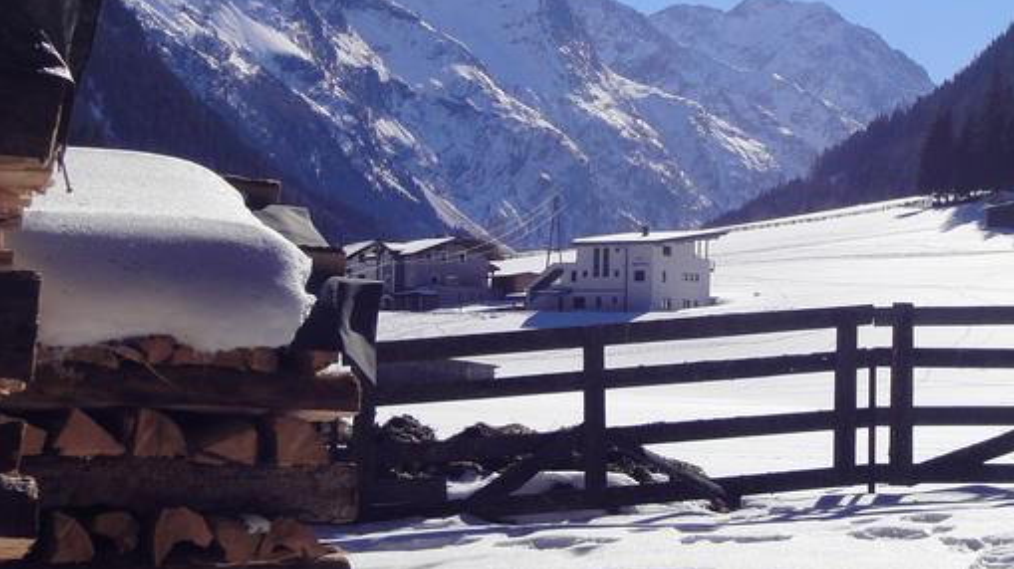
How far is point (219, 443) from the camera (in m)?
5.395
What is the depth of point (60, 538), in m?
5.184
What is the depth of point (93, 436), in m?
5.168
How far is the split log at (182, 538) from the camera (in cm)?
529.7
